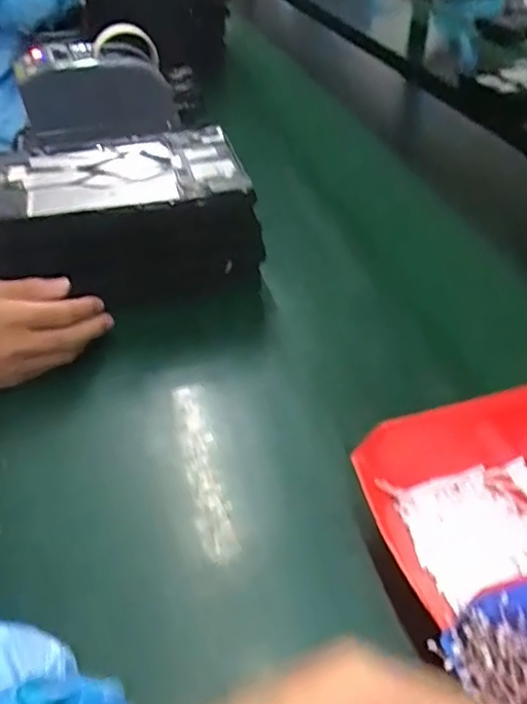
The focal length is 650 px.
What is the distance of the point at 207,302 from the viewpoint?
620 millimetres

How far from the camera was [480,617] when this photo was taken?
32.0 centimetres

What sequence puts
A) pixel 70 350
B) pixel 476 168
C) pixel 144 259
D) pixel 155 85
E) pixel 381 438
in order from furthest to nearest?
pixel 476 168, pixel 155 85, pixel 144 259, pixel 70 350, pixel 381 438

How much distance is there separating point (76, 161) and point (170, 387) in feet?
0.809

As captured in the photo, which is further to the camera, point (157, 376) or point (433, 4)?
point (433, 4)

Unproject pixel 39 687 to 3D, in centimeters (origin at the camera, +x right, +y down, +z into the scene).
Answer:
(-8.2, 12.2, 24.5)

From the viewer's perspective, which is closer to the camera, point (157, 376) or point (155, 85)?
point (157, 376)

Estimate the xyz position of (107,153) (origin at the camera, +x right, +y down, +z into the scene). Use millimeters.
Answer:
(-154, -195, 625)

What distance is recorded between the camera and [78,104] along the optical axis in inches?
35.05

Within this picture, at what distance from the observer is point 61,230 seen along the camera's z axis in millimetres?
547

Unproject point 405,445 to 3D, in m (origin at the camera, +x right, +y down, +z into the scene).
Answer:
(0.089, 0.058, 0.426)

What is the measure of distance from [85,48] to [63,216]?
1.421 ft

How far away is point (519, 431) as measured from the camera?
439 millimetres

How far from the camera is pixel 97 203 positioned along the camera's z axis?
566 millimetres

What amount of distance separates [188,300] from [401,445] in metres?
0.271

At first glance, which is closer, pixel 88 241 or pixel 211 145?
pixel 88 241

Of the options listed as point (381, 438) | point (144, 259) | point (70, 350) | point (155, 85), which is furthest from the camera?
point (155, 85)

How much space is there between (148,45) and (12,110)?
0.851m

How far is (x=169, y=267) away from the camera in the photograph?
0.598m

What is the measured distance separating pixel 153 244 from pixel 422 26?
1.444 m

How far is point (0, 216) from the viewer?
0.539 m

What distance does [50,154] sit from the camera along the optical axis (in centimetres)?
63.4

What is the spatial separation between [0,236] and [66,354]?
0.117m
